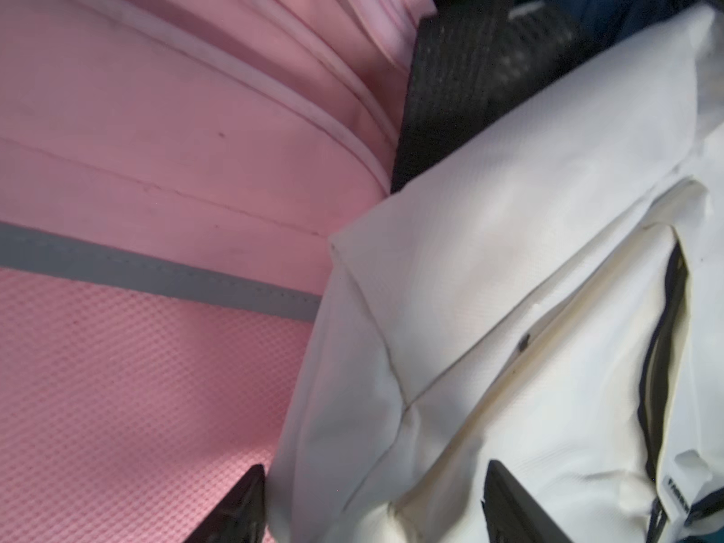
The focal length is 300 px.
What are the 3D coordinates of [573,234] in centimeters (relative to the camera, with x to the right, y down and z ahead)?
(6.4, -1.0, 8.8)

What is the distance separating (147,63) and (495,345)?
11.3 centimetres

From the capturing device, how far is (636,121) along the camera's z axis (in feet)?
0.28

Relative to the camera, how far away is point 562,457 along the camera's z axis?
0.431ft

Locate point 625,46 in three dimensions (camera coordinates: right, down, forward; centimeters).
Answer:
(7.8, -6.2, 8.8)

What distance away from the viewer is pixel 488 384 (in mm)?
92

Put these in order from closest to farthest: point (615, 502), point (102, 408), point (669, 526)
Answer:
1. point (102, 408)
2. point (615, 502)
3. point (669, 526)

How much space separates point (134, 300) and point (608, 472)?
238mm

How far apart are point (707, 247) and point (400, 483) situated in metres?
0.17

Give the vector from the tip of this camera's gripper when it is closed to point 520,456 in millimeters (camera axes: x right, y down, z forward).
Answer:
(56, 13, 19)

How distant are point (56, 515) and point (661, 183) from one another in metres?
0.21

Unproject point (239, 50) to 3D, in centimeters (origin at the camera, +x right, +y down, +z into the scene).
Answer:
(-3.1, -5.2, 8.1)

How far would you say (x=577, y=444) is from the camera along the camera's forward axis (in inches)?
5.34

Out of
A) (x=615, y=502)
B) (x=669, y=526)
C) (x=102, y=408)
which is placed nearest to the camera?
(x=102, y=408)

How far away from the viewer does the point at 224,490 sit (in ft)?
0.35

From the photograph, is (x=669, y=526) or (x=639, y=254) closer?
(x=639, y=254)

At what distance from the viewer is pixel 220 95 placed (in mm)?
80

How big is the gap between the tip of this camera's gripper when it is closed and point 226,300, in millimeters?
66

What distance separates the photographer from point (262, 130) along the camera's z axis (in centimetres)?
8.5

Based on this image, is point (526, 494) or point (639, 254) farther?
point (639, 254)

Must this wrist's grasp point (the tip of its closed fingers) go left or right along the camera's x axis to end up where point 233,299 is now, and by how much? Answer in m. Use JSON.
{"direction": "left", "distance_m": 0.045}

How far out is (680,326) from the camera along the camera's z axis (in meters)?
0.14

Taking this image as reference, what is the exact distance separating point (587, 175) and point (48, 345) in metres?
0.15

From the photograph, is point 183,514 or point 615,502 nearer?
point 183,514

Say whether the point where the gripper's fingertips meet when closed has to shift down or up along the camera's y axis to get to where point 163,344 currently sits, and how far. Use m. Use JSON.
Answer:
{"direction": "up", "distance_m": 0.034}

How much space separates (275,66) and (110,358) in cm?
8.8

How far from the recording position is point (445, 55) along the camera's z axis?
9.0 centimetres
